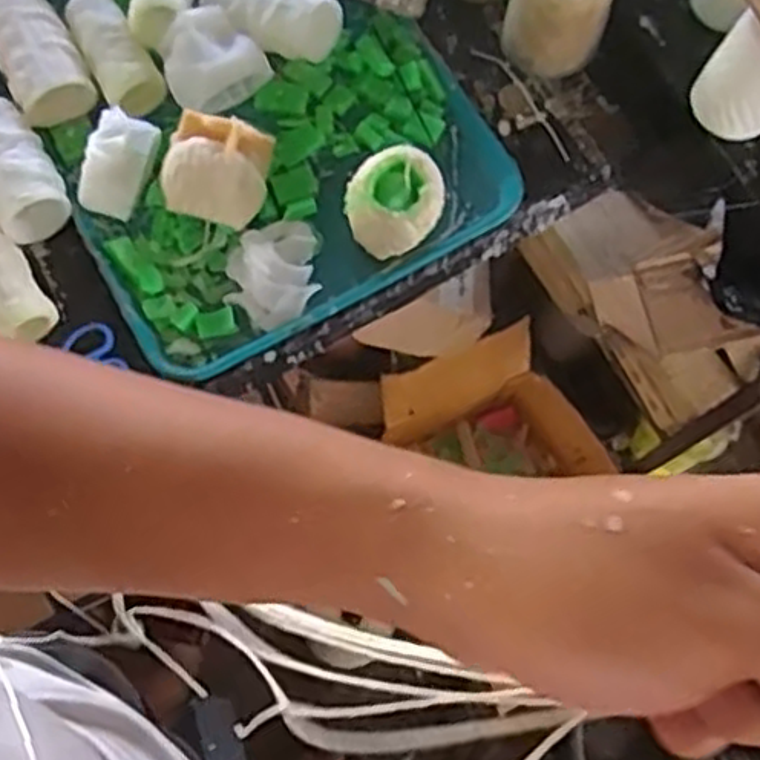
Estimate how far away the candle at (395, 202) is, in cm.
74.2
